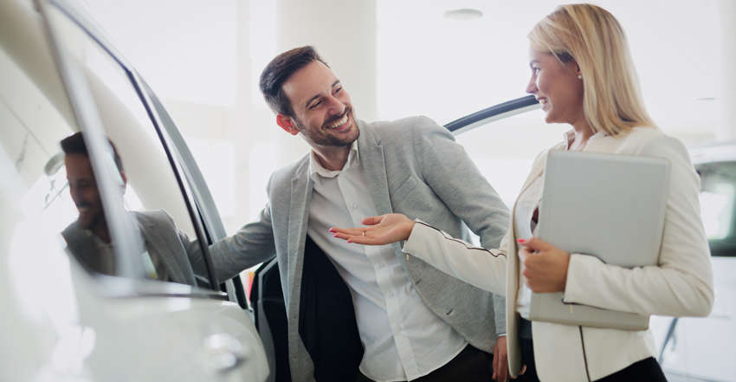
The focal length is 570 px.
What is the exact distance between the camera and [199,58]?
7.32m

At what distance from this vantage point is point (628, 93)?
0.92m

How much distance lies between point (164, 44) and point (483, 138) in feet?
23.7

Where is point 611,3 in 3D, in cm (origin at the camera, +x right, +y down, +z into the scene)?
(246, -189, 571)

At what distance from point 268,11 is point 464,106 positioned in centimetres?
619

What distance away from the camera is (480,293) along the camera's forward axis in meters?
1.42

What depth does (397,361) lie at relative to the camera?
1.39 meters

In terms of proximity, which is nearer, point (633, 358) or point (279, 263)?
point (633, 358)

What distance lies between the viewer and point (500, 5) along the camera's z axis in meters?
5.86

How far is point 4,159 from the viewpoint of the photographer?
0.40 metres

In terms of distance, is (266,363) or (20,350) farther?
(266,363)

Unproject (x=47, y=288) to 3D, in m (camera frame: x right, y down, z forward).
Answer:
(-0.23, 0.07, 0.41)

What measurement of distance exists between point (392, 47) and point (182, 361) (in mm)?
7036

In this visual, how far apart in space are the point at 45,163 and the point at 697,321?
273 centimetres

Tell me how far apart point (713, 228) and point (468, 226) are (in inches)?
66.1

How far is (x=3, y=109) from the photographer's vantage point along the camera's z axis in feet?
1.37

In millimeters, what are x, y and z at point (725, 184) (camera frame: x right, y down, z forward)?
(1554, -30, 2465)

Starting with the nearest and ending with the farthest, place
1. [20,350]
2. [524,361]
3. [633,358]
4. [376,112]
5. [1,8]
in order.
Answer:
[20,350], [1,8], [633,358], [524,361], [376,112]

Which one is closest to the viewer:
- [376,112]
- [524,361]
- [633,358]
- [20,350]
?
[20,350]

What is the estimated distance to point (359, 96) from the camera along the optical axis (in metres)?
3.11

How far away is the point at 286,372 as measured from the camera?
1286 mm

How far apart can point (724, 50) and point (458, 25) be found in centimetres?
262

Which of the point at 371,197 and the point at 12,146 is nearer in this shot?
the point at 12,146
